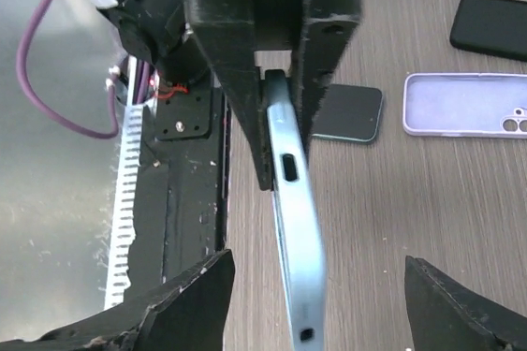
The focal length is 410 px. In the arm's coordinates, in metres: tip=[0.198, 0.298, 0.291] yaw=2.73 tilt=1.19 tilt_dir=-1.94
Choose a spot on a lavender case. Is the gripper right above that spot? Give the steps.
Lavender case: at (459, 104)
Going straight down, the gripper lands at: (316, 263)
Offset right in the image ≈ 0.127 m
Offset up in the image ≈ 0.232 m
Image right, in the arm's axes = (cos(yaw), sin(yaw)) = (cos(2.73), sin(2.73)) = (-0.916, 0.400)
Image up, in the arm's axes = (-sin(yaw), cos(yaw)) = (-0.400, -0.916)
Move = offset right × image right + offset up × image up = 0.127 × (-0.916, 0.400) + 0.232 × (-0.400, -0.916) = (-0.209, -0.162) m
Target = tip + move = (0.198, 0.298) + (-0.209, -0.162) = (-0.011, 0.136) m
Length of the move = √((-0.209)² + (-0.162)²) = 0.264 m
Lined up (within 0.02 m)? 0.264 ≥ 0.02, so no
